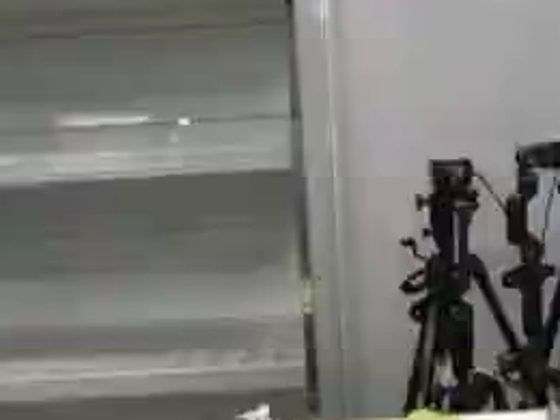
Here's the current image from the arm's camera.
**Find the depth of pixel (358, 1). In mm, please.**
1745 millimeters

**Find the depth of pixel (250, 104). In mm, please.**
1608 millimeters

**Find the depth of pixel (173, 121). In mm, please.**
1634 millimeters

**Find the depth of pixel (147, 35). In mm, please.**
1634 millimeters

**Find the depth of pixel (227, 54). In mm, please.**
1609 millimeters

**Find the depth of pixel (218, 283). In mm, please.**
1591 millimeters

